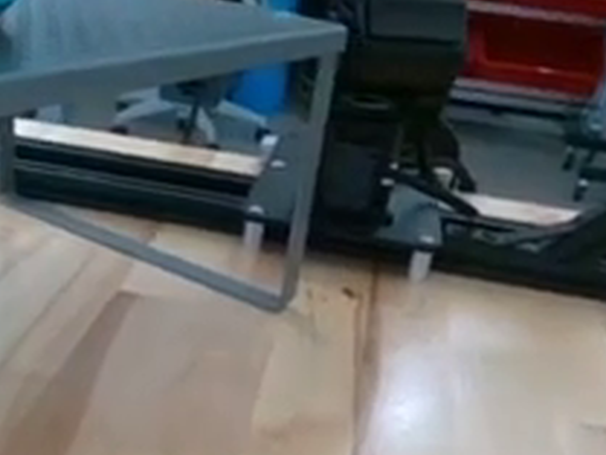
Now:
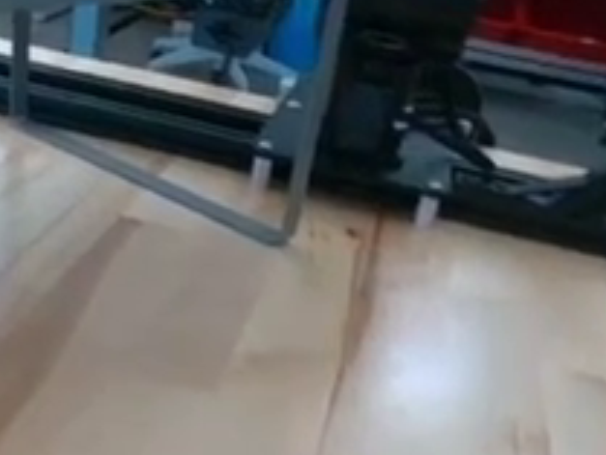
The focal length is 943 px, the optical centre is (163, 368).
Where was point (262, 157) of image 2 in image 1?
[254, 222]
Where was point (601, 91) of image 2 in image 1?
[559, 117]
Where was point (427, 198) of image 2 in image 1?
[420, 253]
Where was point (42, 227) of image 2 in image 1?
[41, 307]
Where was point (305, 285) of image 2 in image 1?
[309, 350]
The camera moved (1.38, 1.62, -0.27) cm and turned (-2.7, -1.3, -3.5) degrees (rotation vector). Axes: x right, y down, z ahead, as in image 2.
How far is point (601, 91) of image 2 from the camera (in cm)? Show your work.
Match in image 1: (559, 117)
Lens distortion: small
With the camera's turn undone = (559, 117) rotated by (2.7, 1.3, 3.5) degrees = (606, 92)
Disparity in x = 606 - 601 = 5 px, too small to triangulate
Depth by eye ≈ 371.4 cm
